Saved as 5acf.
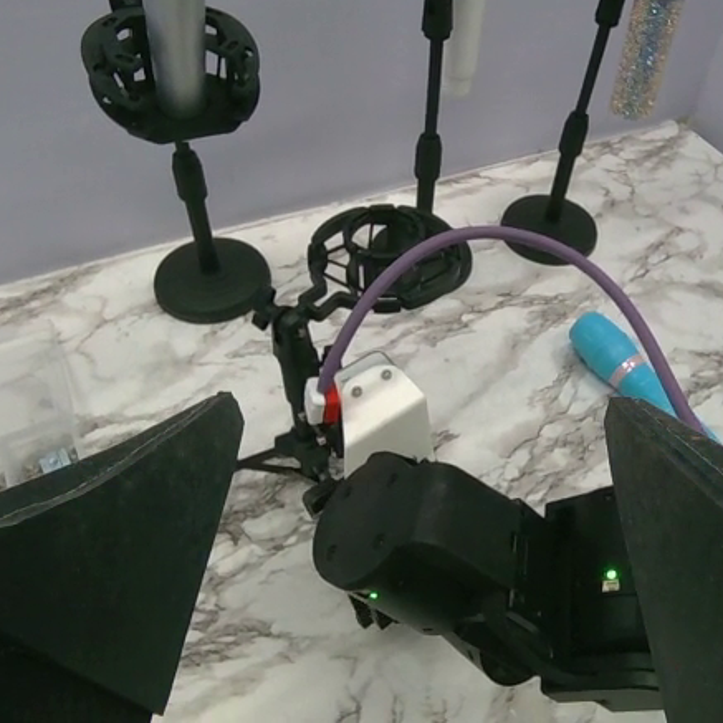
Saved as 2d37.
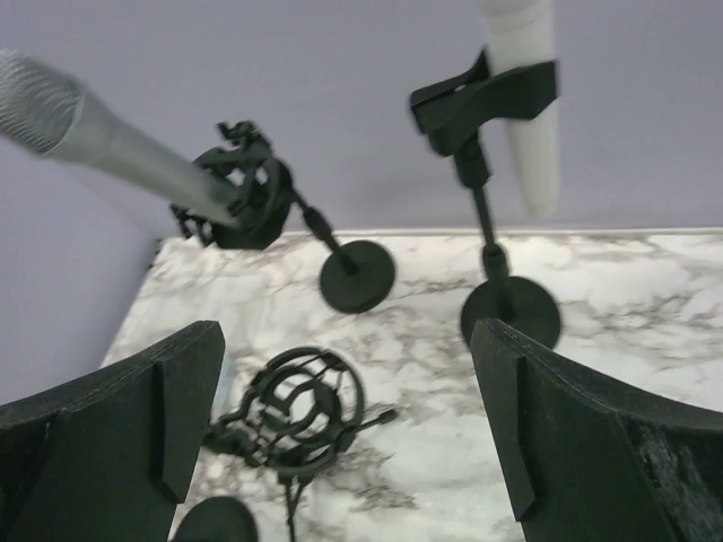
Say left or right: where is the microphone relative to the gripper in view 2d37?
Right.
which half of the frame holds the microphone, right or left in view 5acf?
Left.
